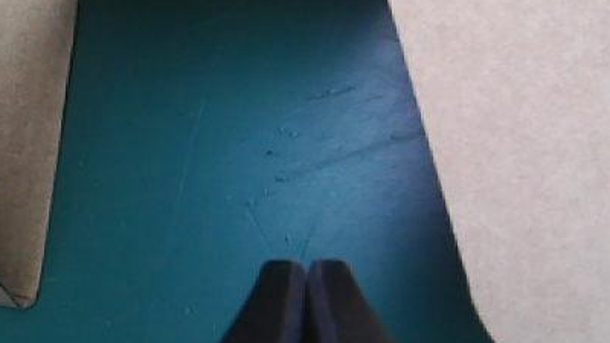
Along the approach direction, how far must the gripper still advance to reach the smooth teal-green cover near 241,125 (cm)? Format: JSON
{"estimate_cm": 11.5}
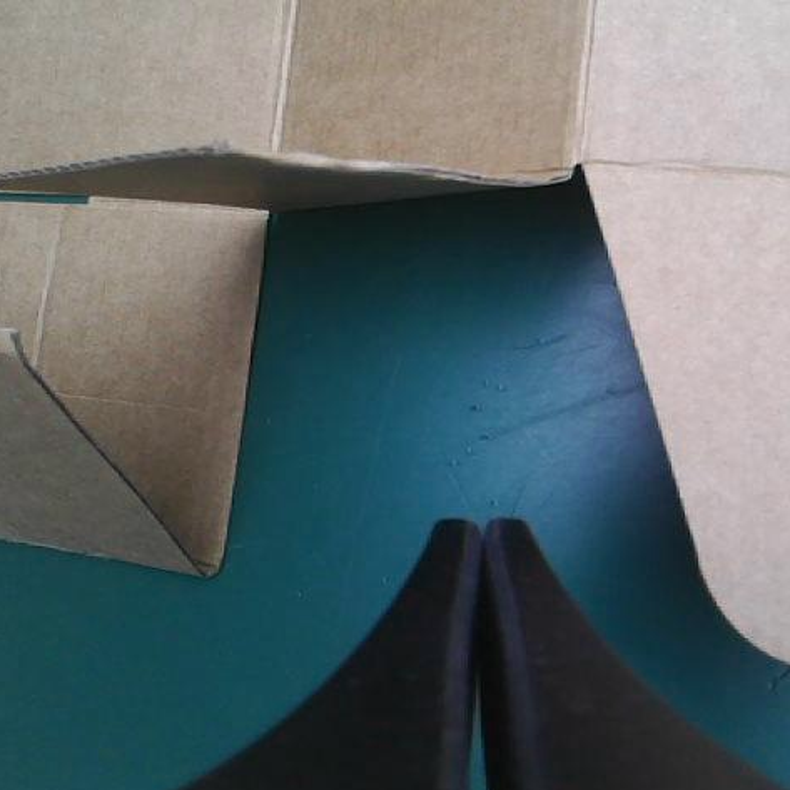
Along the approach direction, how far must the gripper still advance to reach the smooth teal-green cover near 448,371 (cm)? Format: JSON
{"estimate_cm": 11.5}
